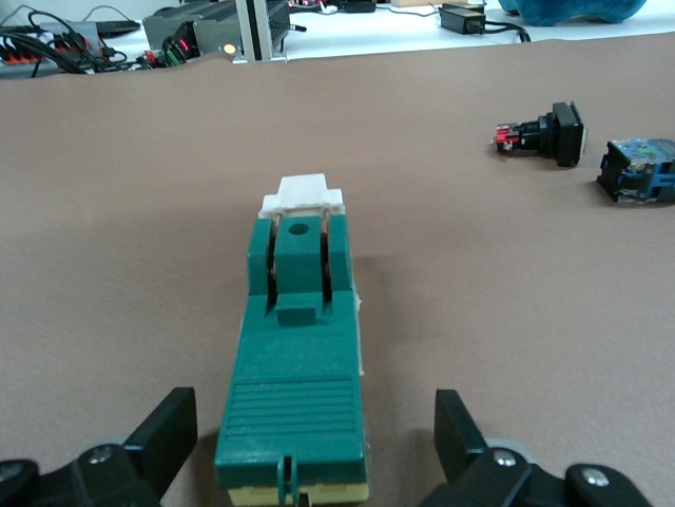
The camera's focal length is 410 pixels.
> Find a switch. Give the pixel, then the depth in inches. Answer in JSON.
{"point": [301, 360], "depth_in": 5.4}
